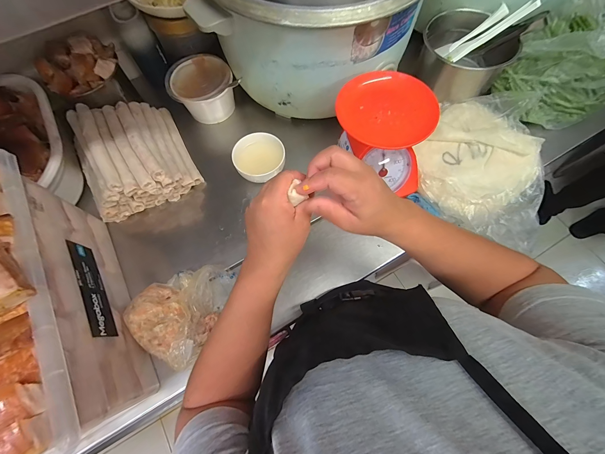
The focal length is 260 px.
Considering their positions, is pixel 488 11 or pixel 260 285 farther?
pixel 488 11

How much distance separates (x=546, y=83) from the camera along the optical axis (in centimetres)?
56.1

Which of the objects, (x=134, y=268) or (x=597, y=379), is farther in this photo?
(x=134, y=268)

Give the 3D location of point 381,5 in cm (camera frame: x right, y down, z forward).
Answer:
(11.6, -32.5, 38.7)

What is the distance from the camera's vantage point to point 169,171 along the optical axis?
519 mm

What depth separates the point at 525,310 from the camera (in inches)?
9.89

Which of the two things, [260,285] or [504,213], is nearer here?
[260,285]

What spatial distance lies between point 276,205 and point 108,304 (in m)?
0.356

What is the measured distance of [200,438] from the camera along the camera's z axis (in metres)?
0.234

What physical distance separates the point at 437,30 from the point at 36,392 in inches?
36.21

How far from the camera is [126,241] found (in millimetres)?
569

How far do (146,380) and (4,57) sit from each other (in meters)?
0.723

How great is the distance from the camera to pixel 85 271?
0.404 meters

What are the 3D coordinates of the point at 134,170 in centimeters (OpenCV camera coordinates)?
(-31.2, -10.4, 48.9)

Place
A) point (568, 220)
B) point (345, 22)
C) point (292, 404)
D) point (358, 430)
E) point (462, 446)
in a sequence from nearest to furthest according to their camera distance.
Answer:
point (462, 446)
point (358, 430)
point (292, 404)
point (345, 22)
point (568, 220)

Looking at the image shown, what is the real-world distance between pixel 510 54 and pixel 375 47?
1.128 ft

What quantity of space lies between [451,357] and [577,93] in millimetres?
713

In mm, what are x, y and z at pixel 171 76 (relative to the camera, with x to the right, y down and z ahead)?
(-294, -340, 594)

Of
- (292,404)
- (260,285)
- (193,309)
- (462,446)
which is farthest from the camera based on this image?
(193,309)

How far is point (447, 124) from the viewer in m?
0.559

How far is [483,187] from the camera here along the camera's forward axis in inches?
20.68

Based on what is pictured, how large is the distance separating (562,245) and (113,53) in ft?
6.833

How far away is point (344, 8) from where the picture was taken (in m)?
0.379
